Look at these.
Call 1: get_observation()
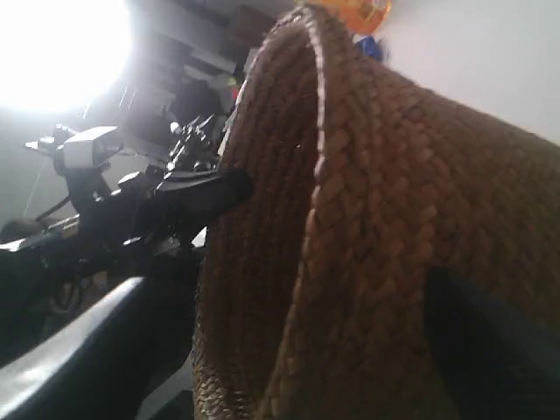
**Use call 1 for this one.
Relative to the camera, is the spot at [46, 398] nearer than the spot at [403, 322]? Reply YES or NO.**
YES

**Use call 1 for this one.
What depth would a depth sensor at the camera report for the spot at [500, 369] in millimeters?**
74

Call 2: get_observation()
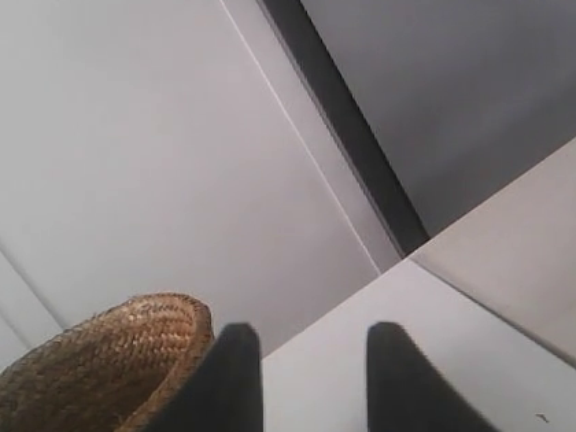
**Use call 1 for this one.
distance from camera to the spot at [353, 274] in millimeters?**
99

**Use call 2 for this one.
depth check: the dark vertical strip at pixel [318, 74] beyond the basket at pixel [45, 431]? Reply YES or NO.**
YES

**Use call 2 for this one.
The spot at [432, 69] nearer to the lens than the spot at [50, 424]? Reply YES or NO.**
NO

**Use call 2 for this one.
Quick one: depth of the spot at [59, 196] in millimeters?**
1208

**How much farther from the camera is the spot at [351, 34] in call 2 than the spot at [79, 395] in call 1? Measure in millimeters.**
1080

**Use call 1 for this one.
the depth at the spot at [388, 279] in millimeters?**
99

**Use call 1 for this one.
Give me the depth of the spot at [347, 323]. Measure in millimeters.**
100

